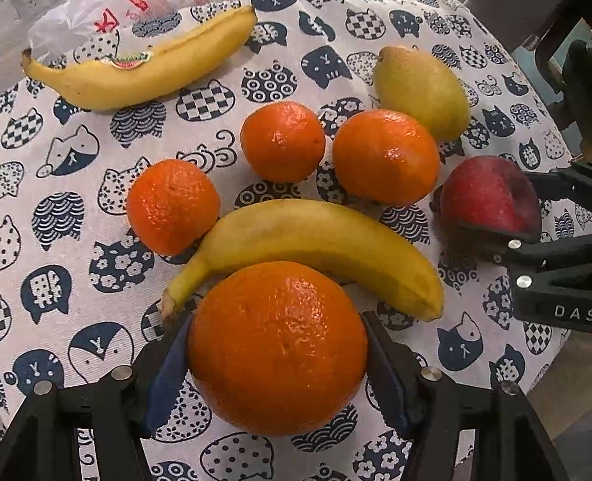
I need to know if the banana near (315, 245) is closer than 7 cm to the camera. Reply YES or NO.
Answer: NO
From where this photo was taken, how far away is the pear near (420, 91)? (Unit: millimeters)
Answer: 160 mm
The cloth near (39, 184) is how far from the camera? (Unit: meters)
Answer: 0.133 m
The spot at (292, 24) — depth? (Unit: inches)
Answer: 7.5 in
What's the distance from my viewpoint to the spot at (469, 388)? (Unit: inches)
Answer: 2.8 in
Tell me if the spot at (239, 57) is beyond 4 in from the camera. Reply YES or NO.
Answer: YES
